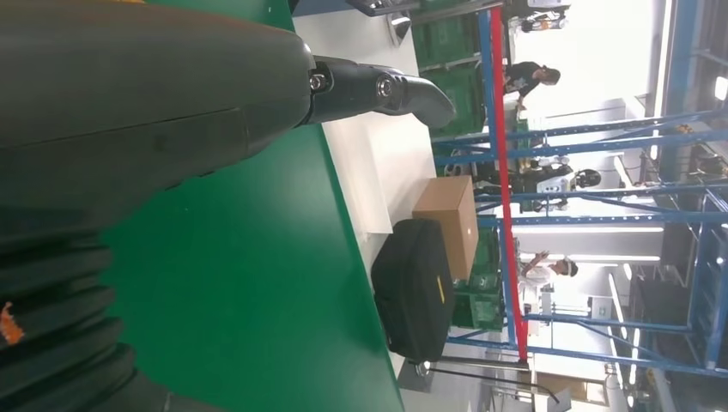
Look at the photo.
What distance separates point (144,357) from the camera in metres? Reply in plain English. Around 0.315 m.
